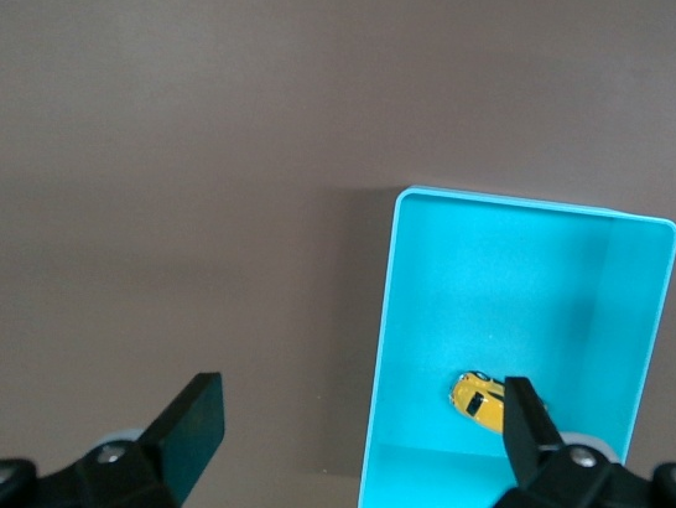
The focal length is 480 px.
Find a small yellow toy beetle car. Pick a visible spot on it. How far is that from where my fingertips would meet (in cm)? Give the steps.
Where the fingertips would meet: pixel (367, 387), depth ≈ 16.4 cm
Small yellow toy beetle car: pixel (477, 395), depth ≈ 50.1 cm
Forward = object depth − fingertip depth = 50.1 − 16.4 = 33.7 cm
Right of the fingertips ≈ 9.3 cm
Down from the fingertips ≈ 13.2 cm
Straight-line distance = √(forward² + right² + down²) = √(33.7² + 9.3² + 13.2²) = 37.4 cm
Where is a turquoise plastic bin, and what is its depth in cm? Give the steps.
Pixel: (546, 291)
Edges: (379, 345), (643, 378)
Apparent size = √((643 − 379)² + (378 − 345)²) = 266 px
Actual size ≈ 25.9 cm
Depth = focal length × actual size ÷ apparent size = 480 × 25.9 ÷ 266 = 46.7 cm
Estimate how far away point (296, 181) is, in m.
0.492
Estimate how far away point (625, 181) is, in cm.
49.5
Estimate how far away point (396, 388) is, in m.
0.533
